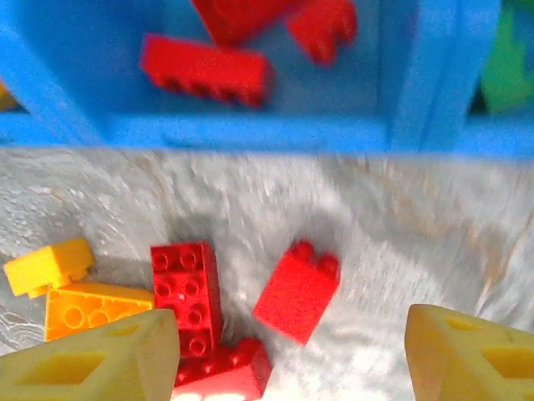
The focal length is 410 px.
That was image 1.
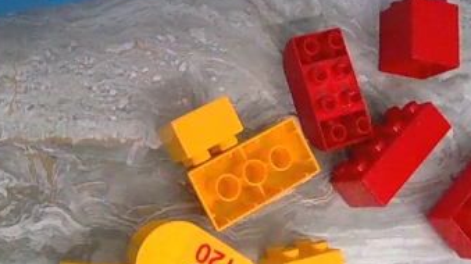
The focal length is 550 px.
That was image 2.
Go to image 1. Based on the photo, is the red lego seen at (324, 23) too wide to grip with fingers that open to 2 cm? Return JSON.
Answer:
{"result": true}
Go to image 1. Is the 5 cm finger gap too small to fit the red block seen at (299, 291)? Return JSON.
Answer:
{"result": false}
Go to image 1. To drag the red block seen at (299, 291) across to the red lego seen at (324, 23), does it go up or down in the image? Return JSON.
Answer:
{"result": "up"}
